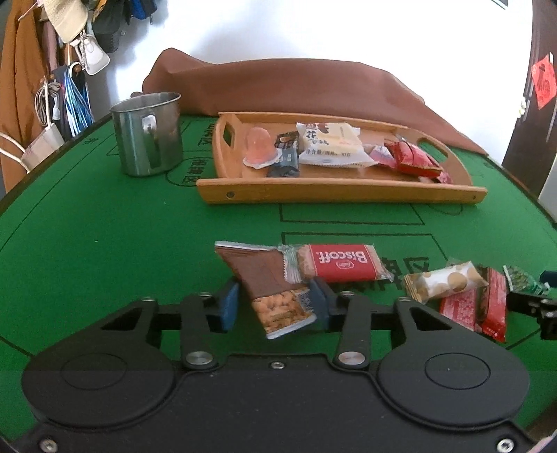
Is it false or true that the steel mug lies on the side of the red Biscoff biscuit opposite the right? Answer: True.
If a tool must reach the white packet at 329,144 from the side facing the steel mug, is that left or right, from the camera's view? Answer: Left.
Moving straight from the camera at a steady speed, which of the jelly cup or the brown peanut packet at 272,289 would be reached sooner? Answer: The brown peanut packet.
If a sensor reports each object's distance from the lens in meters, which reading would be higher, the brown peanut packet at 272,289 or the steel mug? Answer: The steel mug.
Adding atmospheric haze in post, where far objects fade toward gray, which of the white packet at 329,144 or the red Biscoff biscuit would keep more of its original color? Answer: The red Biscoff biscuit.
